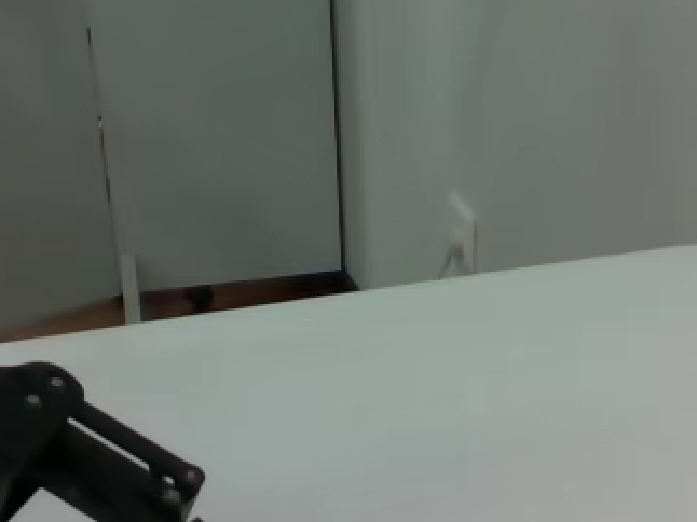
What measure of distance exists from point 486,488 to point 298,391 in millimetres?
112

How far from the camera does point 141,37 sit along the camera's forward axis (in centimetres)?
176.0

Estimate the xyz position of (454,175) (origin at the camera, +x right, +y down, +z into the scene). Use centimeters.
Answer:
(12.0, -9.7, 147.5)

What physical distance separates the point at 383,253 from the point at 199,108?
328 mm

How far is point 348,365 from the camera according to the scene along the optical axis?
2.086ft

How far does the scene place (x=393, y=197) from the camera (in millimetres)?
1679

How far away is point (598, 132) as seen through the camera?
3.740 ft

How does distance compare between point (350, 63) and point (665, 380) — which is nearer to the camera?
point (665, 380)

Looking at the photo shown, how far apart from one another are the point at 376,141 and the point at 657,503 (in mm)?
1200

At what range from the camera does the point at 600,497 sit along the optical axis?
53.5 centimetres

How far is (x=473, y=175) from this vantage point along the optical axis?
1.420 m

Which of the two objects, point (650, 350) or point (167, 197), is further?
point (167, 197)

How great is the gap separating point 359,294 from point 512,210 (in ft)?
2.186

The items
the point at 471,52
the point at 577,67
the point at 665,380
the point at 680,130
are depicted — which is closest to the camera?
the point at 665,380

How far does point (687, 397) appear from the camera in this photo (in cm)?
60.2

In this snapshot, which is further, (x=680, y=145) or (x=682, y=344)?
(x=680, y=145)

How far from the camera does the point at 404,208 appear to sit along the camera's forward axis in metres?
1.650

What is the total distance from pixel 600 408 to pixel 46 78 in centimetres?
133.4

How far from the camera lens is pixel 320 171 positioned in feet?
6.124

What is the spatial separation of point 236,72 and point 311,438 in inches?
49.88

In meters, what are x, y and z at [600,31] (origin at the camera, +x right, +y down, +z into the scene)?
(0.214, -0.195, 1.108)

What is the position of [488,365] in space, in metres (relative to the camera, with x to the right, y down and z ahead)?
(0.068, 0.051, 0.633)

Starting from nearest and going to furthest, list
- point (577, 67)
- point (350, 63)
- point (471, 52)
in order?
point (577, 67) → point (471, 52) → point (350, 63)
